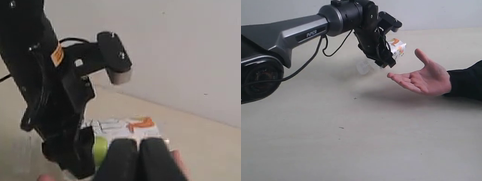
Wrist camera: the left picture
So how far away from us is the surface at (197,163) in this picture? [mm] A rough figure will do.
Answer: approximately 650 mm
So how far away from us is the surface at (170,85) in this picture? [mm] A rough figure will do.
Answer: approximately 773 mm
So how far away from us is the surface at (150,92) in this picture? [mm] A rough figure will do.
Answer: approximately 792 mm
